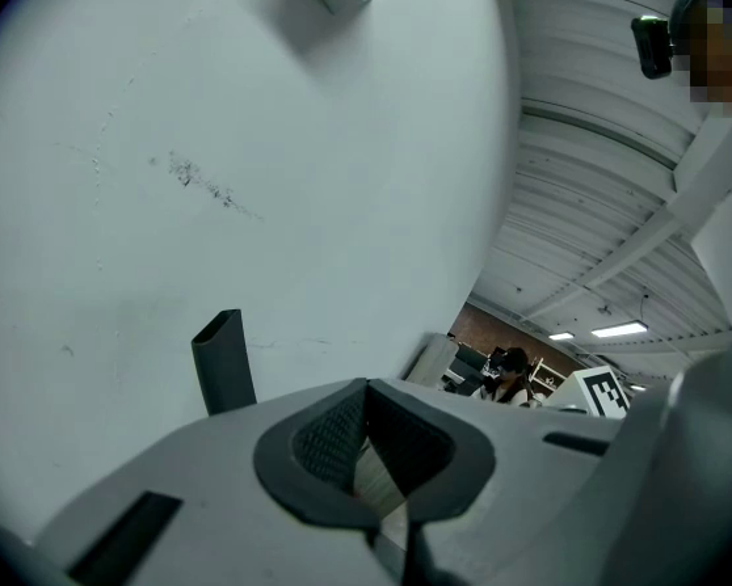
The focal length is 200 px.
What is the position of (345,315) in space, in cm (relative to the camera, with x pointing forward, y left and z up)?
(37.8, 3.9, -4.3)

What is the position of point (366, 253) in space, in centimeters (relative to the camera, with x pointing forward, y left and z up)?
(34.0, -0.1, 6.9)

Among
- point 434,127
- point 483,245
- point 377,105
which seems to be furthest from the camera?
point 483,245

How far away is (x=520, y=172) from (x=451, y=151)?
1.789 m

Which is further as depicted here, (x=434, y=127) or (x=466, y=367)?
(x=466, y=367)

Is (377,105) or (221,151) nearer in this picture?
(221,151)

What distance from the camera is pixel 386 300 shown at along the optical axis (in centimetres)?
48.3

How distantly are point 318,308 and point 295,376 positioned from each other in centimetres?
14.5

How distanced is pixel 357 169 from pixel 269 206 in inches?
5.12

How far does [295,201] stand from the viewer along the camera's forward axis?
0.201 meters

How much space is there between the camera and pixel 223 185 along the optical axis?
5.48 inches

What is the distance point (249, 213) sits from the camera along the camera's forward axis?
0.557 ft

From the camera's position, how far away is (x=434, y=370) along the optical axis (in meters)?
0.900

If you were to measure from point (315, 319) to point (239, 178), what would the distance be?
227 millimetres

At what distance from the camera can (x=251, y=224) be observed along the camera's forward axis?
0.176 m

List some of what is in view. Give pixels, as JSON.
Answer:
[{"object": "nozzle", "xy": [222, 359]}]

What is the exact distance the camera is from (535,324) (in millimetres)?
4397

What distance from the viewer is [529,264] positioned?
265.6 centimetres
